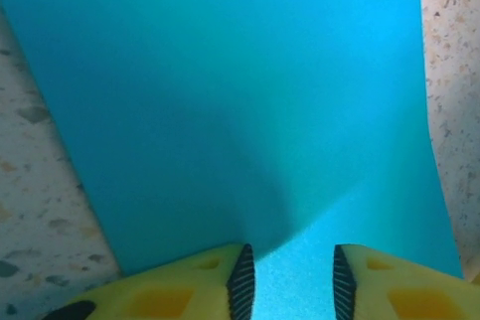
you're the gripper. is the blue paper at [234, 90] less than 0.81 in from your fingertips? Answer in JSON. -> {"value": false}
